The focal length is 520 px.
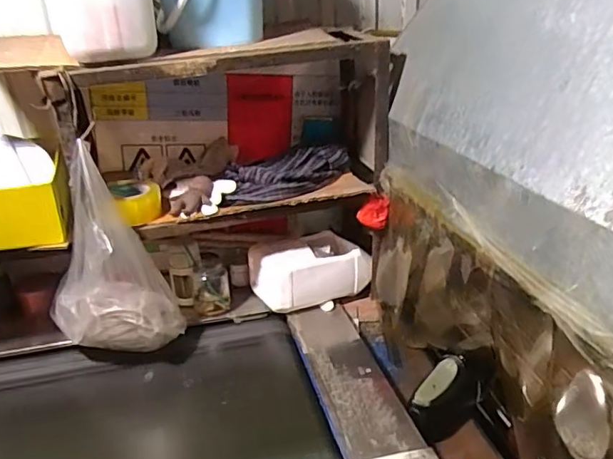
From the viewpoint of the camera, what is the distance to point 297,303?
1.168m

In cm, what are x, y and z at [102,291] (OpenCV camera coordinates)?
(-37.2, 11.3, 96.1)

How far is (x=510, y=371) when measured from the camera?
938 millimetres

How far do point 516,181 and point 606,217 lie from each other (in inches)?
6.04

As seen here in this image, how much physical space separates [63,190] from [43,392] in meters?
0.402

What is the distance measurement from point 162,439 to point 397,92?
787 millimetres

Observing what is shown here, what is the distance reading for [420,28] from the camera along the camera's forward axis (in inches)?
40.59

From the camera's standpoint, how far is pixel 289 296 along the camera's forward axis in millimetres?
1169

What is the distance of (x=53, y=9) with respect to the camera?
1017mm

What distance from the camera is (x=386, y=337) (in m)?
1.179

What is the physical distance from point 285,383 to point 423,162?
0.484m

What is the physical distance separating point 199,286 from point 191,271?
0.040 meters

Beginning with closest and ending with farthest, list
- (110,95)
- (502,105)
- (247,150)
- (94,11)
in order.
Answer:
(502,105)
(94,11)
(110,95)
(247,150)

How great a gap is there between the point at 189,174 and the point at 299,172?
23.9 cm

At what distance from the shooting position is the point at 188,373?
1028 millimetres

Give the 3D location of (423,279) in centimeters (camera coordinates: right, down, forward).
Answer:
(25.2, 10.7, 112.0)

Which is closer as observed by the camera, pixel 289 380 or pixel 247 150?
pixel 289 380

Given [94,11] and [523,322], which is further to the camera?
[523,322]

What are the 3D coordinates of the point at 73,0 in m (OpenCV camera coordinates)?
(-0.425, -0.417, 0.978)

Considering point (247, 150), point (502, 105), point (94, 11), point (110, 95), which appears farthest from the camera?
point (247, 150)

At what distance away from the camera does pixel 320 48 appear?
38.13 inches

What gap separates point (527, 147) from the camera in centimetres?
68.3

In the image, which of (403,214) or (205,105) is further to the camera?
(205,105)
